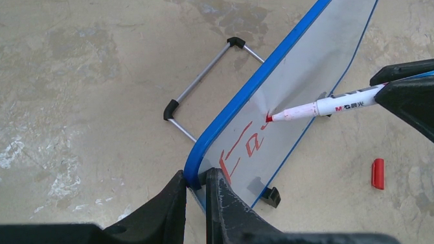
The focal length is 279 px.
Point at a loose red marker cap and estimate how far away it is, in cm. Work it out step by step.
Location: (378, 173)
Opposite edges: (378, 158), (378, 189)
Size in the image = 189 − 158 = 31 px
Physical size ≈ 4.3 cm
Depth = focal length × physical size / size in the image = 279 × 4.3 / 31 = 38.7 cm
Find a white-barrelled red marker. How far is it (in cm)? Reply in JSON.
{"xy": [333, 106], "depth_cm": 15.9}
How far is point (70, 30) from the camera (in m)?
0.330
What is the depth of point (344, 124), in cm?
39.1
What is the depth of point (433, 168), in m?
0.410
